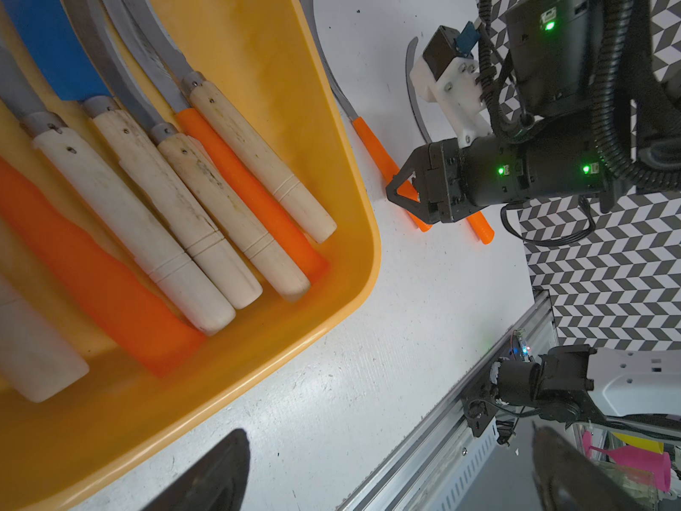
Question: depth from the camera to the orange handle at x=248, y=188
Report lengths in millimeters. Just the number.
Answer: 209

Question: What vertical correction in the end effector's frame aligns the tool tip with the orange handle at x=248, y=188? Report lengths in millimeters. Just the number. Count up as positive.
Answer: +42

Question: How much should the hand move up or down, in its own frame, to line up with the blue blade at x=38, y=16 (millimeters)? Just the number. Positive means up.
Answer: +131

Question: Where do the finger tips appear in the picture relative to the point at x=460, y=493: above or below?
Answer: above

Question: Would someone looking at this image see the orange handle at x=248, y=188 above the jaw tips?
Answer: yes

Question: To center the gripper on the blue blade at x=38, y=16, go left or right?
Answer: left

